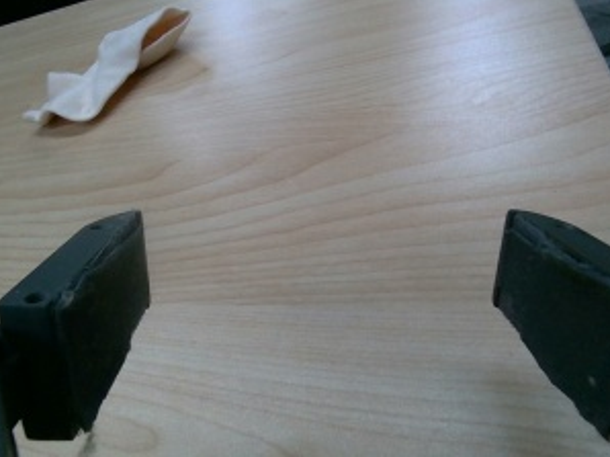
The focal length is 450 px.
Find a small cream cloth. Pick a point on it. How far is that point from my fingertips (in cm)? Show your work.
Where the fingertips would meet: at (321, 236), depth ≈ 11.2 cm
Small cream cloth: at (134, 46), depth ≈ 31.1 cm
Ahead = object depth − fingertip depth = 31.1 − 11.2 = 19.9 cm
Right of the fingertips ≈ -11.5 cm
Down from the fingertips ≈ -12.2 cm
Distance = √(ahead² + right² + down²) = √(19.9² + (-11.5)² + (-12.2)²) = 26.0 cm
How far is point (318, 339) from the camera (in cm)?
14.0
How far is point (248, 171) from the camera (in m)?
0.210
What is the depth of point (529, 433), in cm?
10.6
